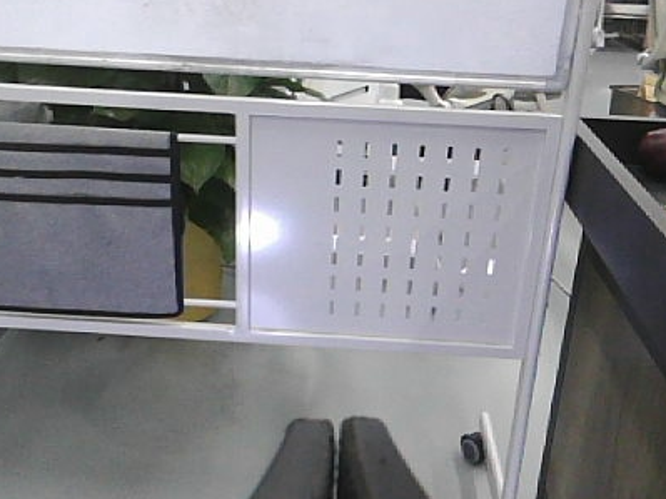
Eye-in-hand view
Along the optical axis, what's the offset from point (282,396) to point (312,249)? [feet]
I'd say -2.1ft.
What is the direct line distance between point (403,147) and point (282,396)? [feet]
Around 2.9ft, point to point.
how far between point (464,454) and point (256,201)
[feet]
Roughly 2.5ft.
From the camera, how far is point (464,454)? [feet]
About 5.5ft.
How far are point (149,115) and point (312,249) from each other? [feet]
I'd say 1.1ft.
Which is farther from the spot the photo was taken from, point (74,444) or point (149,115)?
Probably point (74,444).
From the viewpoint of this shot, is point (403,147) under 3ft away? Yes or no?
no
